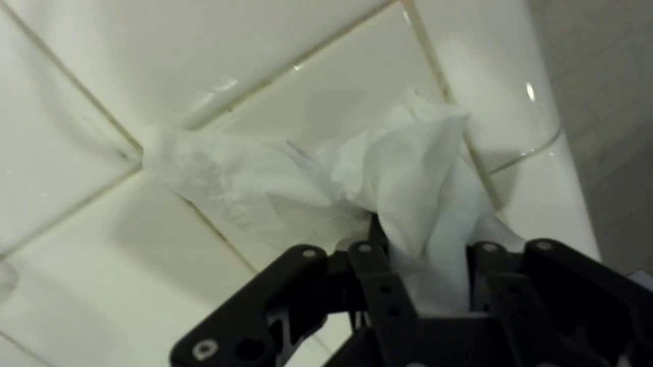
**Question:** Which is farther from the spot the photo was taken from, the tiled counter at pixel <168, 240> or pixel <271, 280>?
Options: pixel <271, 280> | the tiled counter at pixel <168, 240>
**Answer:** the tiled counter at pixel <168, 240>

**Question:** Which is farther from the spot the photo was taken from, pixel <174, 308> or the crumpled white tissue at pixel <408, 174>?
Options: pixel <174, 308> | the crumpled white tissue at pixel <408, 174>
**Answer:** pixel <174, 308>

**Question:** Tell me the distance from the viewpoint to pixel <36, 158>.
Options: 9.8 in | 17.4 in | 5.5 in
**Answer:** 5.5 in

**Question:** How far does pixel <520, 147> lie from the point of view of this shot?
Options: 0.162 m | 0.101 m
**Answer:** 0.162 m

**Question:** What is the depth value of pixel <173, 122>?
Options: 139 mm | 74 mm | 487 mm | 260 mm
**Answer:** 139 mm

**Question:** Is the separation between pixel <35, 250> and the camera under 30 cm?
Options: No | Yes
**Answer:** Yes

